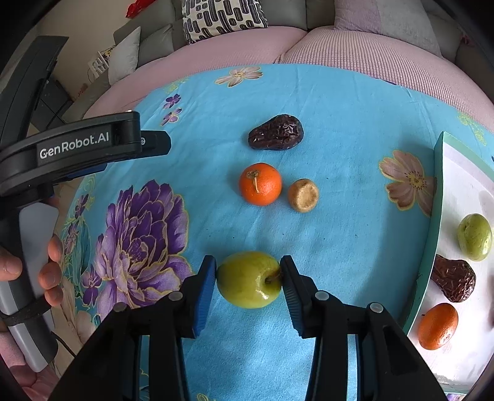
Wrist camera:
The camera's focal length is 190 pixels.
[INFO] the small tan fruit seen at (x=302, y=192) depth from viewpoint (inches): 5.4
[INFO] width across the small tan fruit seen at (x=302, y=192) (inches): 1.0
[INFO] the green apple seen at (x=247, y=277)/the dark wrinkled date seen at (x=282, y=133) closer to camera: green apple
